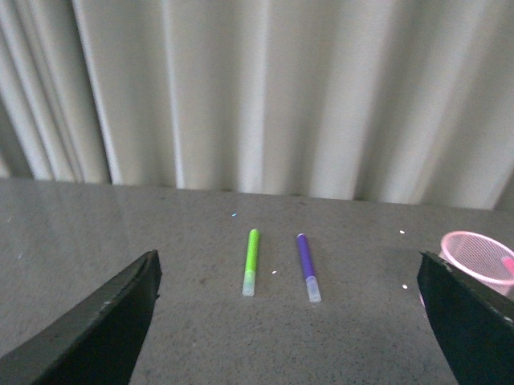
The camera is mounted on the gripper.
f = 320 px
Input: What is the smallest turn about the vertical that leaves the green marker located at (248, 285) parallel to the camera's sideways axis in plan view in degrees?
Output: around 86°
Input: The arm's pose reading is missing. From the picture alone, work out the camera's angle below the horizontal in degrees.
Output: around 30°
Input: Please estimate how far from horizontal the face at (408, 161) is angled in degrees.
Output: around 84°
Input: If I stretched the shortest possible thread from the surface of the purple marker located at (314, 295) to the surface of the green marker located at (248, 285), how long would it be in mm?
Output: around 62 millimeters
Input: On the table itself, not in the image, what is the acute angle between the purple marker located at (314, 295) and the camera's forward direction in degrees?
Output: around 4°
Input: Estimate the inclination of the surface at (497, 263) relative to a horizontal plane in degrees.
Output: around 78°
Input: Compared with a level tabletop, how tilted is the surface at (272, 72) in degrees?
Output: around 87°
